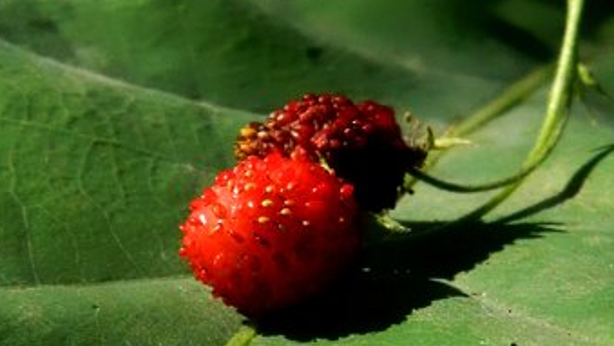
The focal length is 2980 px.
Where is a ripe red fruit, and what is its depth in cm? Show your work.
Position in the image: (341, 144)
Endpoints: (245, 125), (417, 165)
Size in the image = sqrt((417 - 245)^2 + (165 - 125)^2) = 177 px
Physical size: about 1.1 cm
Depth = focal length * physical size / size in the image = 2980 * 1.1 / 177 = 18.5 cm
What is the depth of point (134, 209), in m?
0.186
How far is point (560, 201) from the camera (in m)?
0.191
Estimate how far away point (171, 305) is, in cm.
17.7
